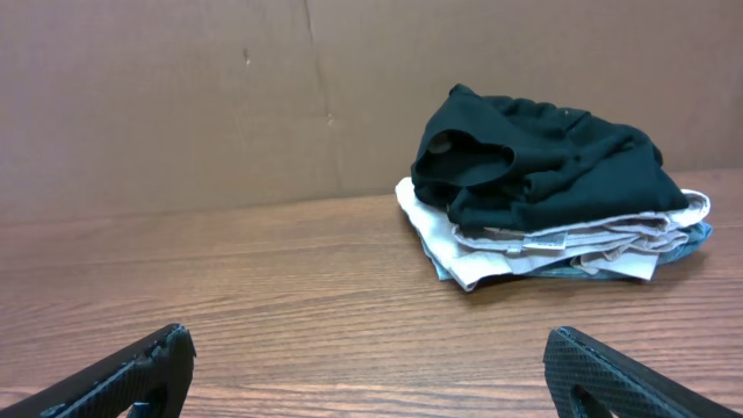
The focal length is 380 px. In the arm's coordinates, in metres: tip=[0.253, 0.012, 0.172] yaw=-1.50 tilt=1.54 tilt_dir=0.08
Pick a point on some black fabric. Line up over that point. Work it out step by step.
Black fabric: pixel (527, 166)
Spot straight below the gripper: below the image
Gap right in the image: about 0.135 m
Gap up in the image: about 0.252 m
Image right, in the arm's axes = (cos(yaw), sin(yaw)) = (cos(-1.50), sin(-1.50)) = (0.071, -0.997)
Image up, in the arm's axes = (-sin(yaw), cos(yaw)) = (0.997, 0.071)
Move = gap right * image right + gap up * image up = 0.135 * (0.071, -0.997) + 0.252 * (0.997, 0.071) = (0.261, -0.117) m
New position = tip + move = (0.253, 0.012) + (0.261, -0.117) = (0.514, -0.105) m
Length of the move = sqrt(0.261^2 + (-0.117)^2) = 0.286 m
Lined up before moving (within 0.02 m)? 0.286 >= 0.02, so no
